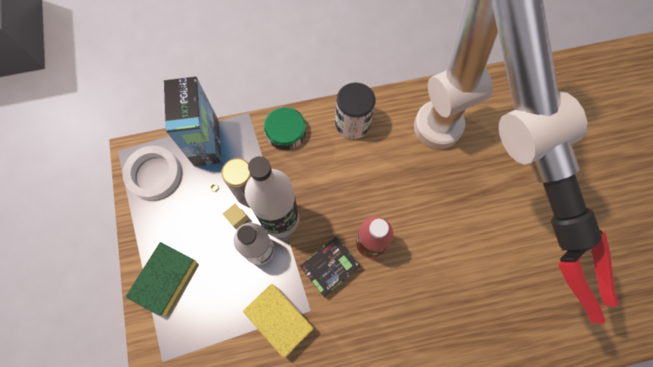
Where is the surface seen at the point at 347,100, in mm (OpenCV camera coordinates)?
(40, -155, 851)

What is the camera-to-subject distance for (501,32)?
0.58 meters

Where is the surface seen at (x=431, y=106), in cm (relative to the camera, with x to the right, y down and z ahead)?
(21.4, -15.7, 93.2)

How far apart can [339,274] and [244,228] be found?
0.21 m

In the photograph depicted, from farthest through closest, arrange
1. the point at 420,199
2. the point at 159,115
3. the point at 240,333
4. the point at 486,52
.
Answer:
the point at 159,115 > the point at 420,199 > the point at 240,333 > the point at 486,52

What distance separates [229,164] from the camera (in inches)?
30.93

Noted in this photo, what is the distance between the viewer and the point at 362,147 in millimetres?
941

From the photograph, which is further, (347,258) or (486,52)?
(347,258)

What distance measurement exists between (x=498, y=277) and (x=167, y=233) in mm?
640

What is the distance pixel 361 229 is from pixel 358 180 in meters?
0.16

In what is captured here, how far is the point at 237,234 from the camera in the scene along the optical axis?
73.4 cm

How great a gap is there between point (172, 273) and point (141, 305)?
75mm

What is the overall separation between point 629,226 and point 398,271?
46.7 centimetres

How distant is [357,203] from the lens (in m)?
0.91

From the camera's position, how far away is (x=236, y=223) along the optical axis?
861mm

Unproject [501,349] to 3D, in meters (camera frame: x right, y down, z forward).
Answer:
(0.317, 0.301, 0.823)

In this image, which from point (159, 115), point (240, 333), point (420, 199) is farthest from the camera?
point (159, 115)

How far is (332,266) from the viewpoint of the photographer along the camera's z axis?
2.753ft

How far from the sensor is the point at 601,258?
67.2 centimetres

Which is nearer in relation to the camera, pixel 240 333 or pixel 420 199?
pixel 240 333

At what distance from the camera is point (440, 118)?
0.86m

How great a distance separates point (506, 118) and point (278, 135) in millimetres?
448
